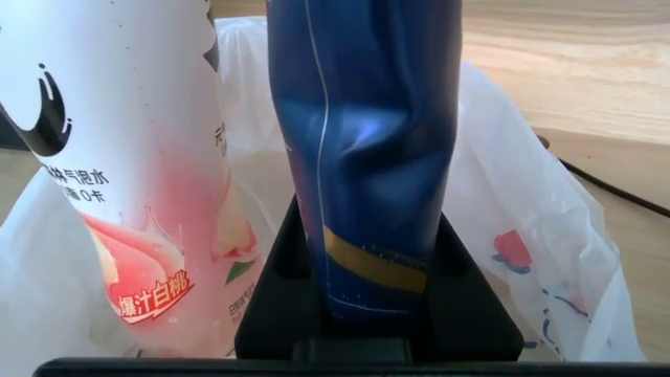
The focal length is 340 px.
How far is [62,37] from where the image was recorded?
8.0cm

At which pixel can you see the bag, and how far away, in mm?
(544,251), 167 mm

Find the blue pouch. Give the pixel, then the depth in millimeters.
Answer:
[365, 147], 50 millimeters

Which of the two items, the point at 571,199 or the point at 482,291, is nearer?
the point at 482,291

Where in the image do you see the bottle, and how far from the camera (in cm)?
[127, 157], 10.1 cm

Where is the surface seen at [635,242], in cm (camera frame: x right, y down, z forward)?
(19.5, 3.5, 22.1)

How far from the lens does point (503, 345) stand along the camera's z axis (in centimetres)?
6.5

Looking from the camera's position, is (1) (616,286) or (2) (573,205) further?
(2) (573,205)

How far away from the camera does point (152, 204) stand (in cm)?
11.4

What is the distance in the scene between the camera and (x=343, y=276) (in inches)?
2.54

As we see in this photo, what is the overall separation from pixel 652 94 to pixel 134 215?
41.9 centimetres

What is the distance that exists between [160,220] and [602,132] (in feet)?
1.326

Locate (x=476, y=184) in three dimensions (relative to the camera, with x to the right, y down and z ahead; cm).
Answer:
(8.4, -0.2, 20.3)

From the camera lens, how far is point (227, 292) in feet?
0.490

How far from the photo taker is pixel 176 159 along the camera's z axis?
4.38 inches

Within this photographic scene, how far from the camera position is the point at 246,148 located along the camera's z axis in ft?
0.795

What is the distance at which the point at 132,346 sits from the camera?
0.156 metres

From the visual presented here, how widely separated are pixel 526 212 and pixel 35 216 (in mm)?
229

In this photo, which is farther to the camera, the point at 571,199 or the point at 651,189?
the point at 651,189

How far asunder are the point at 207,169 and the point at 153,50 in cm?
4.4
